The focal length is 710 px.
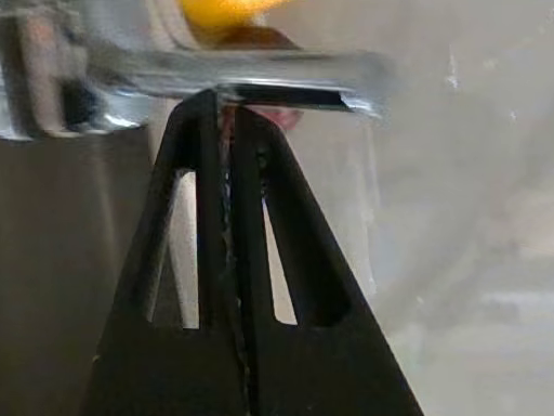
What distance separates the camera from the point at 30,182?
472 millimetres

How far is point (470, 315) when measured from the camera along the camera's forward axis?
0.59 meters

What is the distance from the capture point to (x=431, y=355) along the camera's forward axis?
1.980ft

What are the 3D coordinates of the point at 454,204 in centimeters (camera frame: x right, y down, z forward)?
(13.1, -0.4, 56.8)

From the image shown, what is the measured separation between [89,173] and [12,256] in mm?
86

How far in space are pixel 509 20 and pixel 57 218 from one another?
350mm

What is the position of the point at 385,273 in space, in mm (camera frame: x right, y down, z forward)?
(83, 51, 590)

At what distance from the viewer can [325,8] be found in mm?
537

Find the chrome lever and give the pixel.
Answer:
(262, 69)

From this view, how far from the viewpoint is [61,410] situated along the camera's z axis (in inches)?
20.32

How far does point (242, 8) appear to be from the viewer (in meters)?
0.48

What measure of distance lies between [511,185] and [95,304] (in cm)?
31.8

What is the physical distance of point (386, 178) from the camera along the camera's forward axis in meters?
0.57

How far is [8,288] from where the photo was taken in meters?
0.49
